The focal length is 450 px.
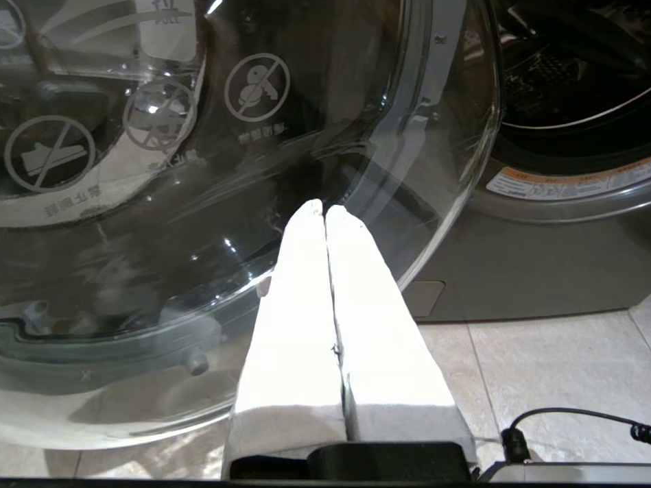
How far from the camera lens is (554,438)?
76.3 centimetres

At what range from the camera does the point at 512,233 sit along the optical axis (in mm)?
689

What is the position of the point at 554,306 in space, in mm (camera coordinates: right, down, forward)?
(420, 114, 871)

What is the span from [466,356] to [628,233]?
32.3 centimetres

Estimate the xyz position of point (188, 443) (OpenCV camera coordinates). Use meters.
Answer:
(-0.221, 0.318, 0.693)

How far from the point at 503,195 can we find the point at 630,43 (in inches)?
16.11

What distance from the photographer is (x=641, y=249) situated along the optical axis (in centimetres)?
77.0

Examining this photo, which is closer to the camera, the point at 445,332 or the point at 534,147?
the point at 534,147

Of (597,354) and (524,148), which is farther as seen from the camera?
(597,354)

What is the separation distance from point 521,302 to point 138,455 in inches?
27.61

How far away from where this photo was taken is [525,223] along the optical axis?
67.2cm

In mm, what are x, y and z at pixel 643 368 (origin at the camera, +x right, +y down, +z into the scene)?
(572, 226, 866)

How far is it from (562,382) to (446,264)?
0.328 meters

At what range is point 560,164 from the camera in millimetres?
652

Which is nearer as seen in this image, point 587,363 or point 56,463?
point 56,463

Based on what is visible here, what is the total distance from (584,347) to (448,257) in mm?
378

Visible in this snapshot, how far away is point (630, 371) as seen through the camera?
2.819ft

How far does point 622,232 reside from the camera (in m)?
0.724

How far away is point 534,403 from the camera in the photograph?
79.8cm

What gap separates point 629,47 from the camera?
0.814 metres

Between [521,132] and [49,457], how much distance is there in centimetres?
86.5
